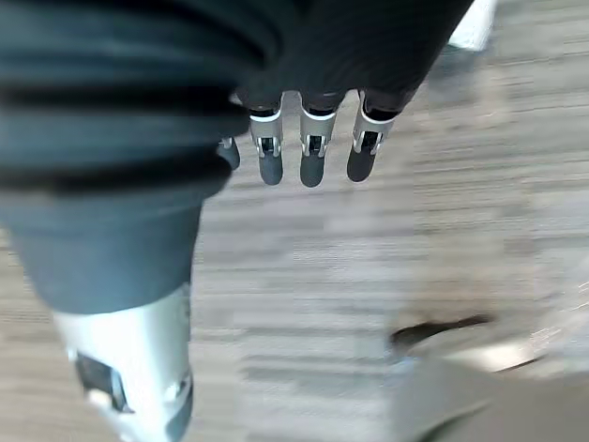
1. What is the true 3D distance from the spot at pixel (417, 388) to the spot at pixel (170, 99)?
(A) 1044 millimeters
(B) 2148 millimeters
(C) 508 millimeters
C
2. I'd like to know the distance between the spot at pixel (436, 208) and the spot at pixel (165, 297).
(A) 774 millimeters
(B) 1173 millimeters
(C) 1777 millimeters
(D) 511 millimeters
D
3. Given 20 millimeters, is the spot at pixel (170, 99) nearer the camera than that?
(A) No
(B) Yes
A
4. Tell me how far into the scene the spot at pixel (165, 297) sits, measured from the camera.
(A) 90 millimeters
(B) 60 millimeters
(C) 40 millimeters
B
